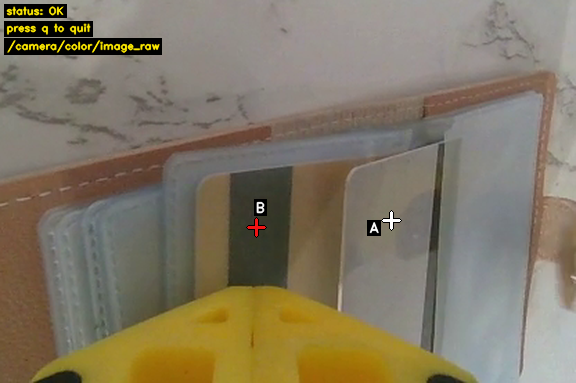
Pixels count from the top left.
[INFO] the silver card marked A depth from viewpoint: 11.5 centimeters
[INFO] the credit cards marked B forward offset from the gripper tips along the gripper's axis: 0.6 centimeters
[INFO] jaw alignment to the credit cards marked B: right 0.1 centimeters / up 1.5 centimeters
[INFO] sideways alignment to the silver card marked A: right 2.9 centimeters
